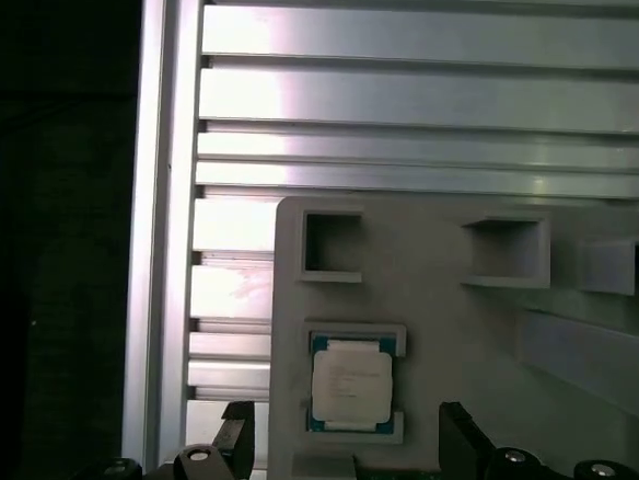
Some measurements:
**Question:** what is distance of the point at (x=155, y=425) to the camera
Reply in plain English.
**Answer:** The point at (x=155, y=425) sits 0.256 meters from the camera.

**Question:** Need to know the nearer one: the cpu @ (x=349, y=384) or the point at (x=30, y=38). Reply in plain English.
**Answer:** Comparing how far the cpu @ (x=349, y=384) and the point at (x=30, y=38) are from the camera, the nearer is the cpu @ (x=349, y=384).

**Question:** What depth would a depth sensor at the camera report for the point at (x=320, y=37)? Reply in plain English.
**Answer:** The image puts the point at (x=320, y=37) at a depth of 0.265 meters.

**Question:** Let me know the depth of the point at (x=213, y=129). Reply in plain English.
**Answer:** The image puts the point at (x=213, y=129) at a depth of 0.266 meters.

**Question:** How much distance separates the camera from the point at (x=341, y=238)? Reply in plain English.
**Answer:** The camera is separated from the point at (x=341, y=238) by 0.255 meters.

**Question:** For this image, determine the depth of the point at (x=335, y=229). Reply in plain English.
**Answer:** The image puts the point at (x=335, y=229) at a depth of 0.255 meters.

